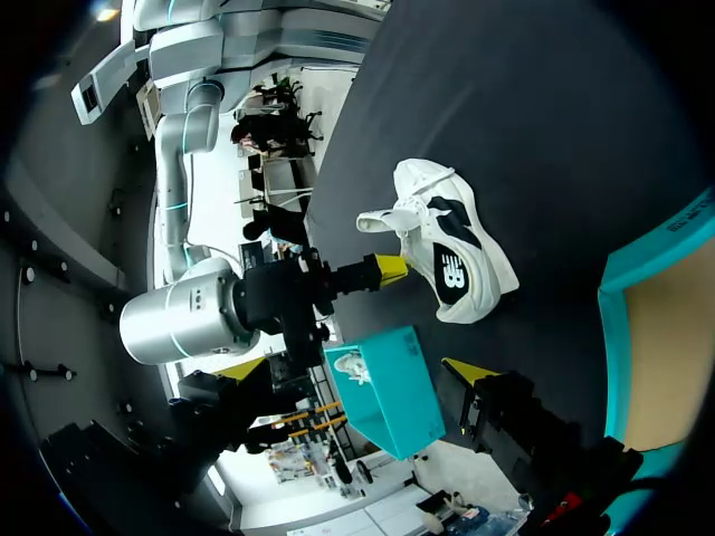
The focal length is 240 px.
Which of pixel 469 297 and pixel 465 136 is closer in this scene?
pixel 469 297

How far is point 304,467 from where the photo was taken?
2.488 meters

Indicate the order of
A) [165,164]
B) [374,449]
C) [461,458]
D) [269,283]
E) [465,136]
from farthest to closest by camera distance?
[374,449], [461,458], [165,164], [465,136], [269,283]

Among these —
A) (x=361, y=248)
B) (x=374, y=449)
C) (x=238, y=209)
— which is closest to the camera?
(x=361, y=248)

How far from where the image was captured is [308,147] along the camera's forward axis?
326.4 centimetres

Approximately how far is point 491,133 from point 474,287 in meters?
0.219

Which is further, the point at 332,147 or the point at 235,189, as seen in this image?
the point at 235,189

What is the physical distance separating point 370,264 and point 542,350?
10.65 inches

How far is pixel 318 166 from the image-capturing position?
310.2cm

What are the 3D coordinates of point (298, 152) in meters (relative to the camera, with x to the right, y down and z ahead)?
(-0.855, -1.843, 3.175)

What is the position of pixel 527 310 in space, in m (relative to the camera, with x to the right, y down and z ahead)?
(0.238, 0.051, 0.260)

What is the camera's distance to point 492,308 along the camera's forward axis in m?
0.272

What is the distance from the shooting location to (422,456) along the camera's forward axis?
2.001 meters

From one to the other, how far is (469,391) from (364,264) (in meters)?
0.197

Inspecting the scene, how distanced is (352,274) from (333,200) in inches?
24.54

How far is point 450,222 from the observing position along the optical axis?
290mm

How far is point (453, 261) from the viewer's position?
297 millimetres

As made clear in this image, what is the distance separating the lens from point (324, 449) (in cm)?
263.6

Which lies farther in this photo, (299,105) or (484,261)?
(299,105)

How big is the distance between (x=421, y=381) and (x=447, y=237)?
1.166ft

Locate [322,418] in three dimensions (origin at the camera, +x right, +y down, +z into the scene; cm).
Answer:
(-39.4, 172.9, 243.3)

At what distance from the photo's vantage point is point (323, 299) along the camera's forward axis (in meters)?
0.247

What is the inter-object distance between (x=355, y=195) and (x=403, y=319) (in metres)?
0.367
